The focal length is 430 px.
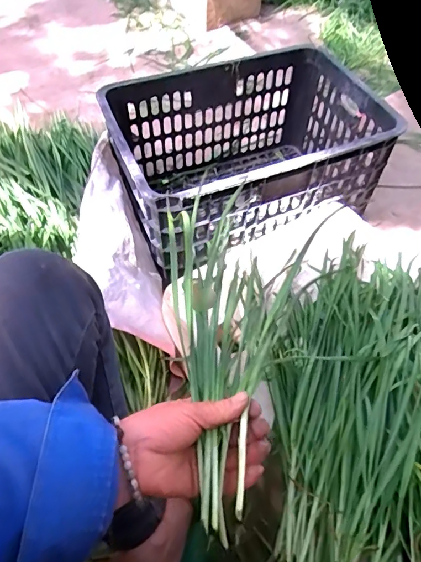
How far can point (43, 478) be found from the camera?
0.943 ft

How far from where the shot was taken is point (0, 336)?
38.2 cm

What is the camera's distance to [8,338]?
0.383 m

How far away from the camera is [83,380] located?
404mm

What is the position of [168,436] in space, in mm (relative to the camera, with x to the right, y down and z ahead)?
(-33, 123, 346)

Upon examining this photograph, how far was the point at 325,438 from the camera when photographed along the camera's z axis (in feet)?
1.547

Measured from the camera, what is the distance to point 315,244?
0.690 metres

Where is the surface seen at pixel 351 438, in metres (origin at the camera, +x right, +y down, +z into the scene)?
(0.151, 0.169, 0.466)

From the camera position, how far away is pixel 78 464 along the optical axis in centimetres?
29.8

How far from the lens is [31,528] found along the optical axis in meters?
0.272

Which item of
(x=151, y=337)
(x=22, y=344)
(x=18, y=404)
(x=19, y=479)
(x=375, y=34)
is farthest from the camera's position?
(x=375, y=34)

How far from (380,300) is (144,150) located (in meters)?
0.601

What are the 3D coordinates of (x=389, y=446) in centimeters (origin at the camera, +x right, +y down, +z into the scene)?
(18.1, 16.6, 43.8)

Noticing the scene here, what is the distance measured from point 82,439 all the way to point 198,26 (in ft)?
4.853

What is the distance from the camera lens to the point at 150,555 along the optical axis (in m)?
0.564

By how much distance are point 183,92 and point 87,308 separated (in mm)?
599

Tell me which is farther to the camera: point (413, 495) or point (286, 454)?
point (286, 454)

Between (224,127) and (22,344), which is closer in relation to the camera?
(22,344)

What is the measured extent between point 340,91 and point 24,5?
4.191ft

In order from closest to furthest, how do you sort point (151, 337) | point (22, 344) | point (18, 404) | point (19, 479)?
point (19, 479), point (18, 404), point (22, 344), point (151, 337)

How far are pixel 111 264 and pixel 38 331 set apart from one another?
0.296m

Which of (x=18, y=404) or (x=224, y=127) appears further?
(x=224, y=127)

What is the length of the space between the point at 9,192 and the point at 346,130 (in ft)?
2.175
